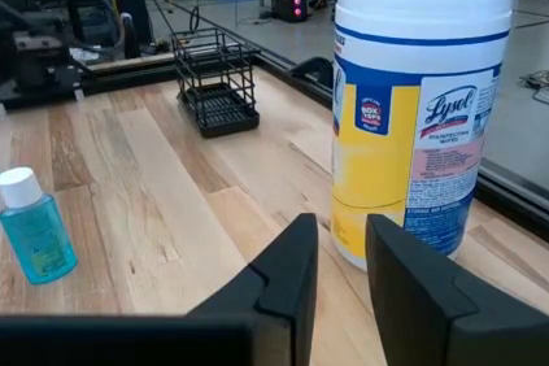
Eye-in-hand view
Query: To retreat from the white cap at (x=17, y=182), should a gripper at the image's centre head right or left in the picture?
Result: Right.
Query: To line up the gripper with the white cap at (x=17, y=182), which way, right or left, should the gripper be moved in the camera's view?
Result: Left.
